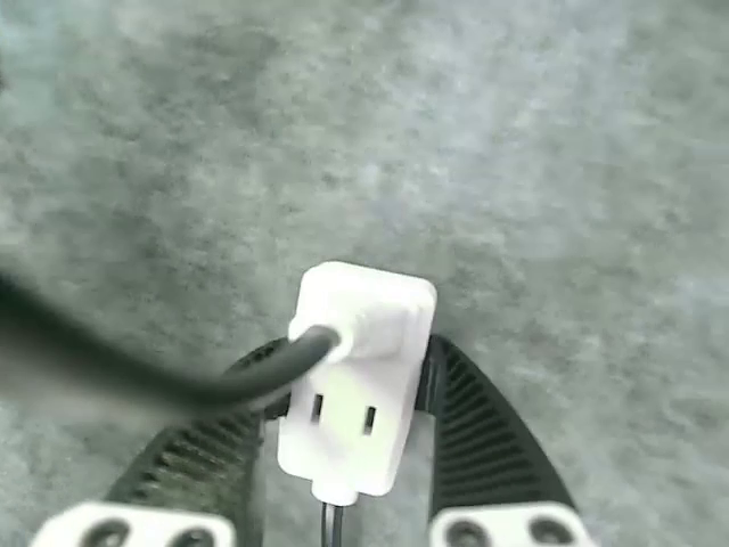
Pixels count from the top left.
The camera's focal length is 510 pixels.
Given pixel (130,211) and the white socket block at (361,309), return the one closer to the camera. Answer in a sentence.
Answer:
In the depth comparison of pixel (130,211) and the white socket block at (361,309), the closer one is the white socket block at (361,309).
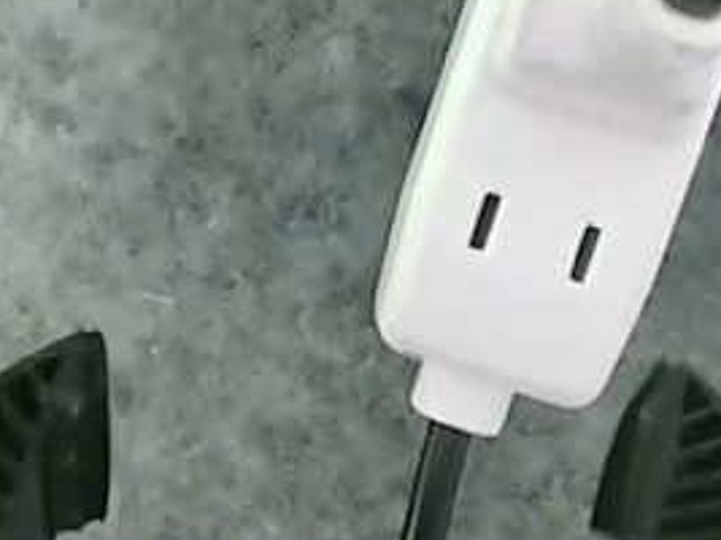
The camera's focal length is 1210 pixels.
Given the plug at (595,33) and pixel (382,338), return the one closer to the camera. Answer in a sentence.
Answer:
In the depth comparison of the plug at (595,33) and pixel (382,338), the closer one is the plug at (595,33).
